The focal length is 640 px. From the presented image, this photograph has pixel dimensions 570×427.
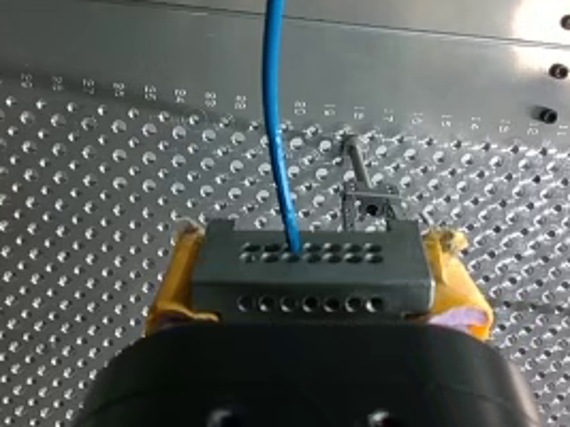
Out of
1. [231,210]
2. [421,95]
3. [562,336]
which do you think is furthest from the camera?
[562,336]

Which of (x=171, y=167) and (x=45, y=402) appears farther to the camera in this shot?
(x=45, y=402)

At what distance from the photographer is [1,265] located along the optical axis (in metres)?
0.48

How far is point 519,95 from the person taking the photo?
42.1cm

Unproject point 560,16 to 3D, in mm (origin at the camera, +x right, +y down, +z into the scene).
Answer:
(175, -125, 401)

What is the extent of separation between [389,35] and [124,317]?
0.28m

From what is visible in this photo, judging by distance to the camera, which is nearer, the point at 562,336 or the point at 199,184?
the point at 199,184

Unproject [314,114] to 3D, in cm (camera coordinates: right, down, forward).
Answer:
(2.0, -6.7, 42.9)

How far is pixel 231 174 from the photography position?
445mm

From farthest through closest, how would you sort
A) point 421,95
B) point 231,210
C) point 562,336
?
point 562,336 > point 231,210 > point 421,95

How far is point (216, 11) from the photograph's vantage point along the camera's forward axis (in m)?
0.41

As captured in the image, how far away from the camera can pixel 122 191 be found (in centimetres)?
45.1

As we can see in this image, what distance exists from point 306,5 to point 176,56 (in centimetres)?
9.0

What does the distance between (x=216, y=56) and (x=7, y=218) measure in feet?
0.62

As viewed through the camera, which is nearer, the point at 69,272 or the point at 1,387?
the point at 69,272

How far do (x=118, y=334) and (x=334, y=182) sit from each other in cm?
20.5

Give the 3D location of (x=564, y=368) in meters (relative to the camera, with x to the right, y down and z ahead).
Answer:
(0.221, 0.122, 0.499)

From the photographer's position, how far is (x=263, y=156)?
44.1 cm

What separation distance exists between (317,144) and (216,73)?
0.267ft

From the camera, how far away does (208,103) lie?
1.406 ft

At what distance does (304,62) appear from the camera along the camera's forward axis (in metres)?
0.42

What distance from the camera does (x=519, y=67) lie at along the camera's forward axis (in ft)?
1.36

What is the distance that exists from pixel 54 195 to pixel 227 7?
0.583 ft
